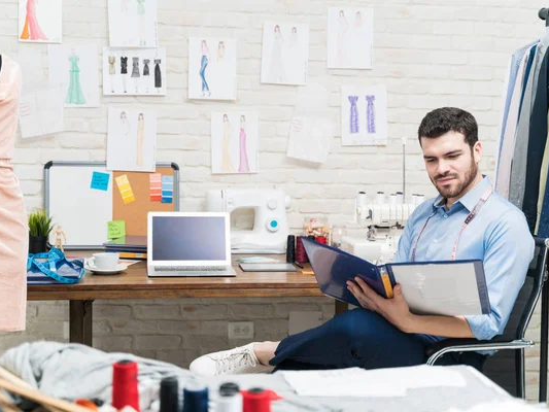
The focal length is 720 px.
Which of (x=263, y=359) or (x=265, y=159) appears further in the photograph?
(x=265, y=159)

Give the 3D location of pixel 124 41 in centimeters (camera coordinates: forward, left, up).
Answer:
(335, 70, 77)

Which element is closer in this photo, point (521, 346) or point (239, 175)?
point (521, 346)

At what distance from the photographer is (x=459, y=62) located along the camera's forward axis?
3539mm

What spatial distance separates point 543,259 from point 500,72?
1689 mm

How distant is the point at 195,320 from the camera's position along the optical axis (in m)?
3.54

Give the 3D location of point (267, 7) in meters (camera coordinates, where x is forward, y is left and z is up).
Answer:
(3.42, 0.03, 0.95)

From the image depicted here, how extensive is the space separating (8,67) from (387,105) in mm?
1830

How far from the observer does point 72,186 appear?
11.0ft

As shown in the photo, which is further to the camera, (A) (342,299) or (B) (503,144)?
(B) (503,144)

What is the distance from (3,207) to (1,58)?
52 cm

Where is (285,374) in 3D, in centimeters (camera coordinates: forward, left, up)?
(140, -2, -33)

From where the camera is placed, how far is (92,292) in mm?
2514

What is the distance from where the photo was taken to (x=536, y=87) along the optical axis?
2903mm

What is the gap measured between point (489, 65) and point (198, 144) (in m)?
1.50

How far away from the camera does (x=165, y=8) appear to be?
3364mm

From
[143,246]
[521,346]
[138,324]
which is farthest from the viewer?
[138,324]

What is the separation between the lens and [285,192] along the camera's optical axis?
350 centimetres

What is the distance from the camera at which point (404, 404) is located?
1.24 metres

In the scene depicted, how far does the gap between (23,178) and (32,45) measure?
62 centimetres

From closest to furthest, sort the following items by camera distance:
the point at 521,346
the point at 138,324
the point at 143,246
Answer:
the point at 521,346 < the point at 143,246 < the point at 138,324

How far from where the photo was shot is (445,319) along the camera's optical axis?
200cm

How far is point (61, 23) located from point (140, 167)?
758 mm
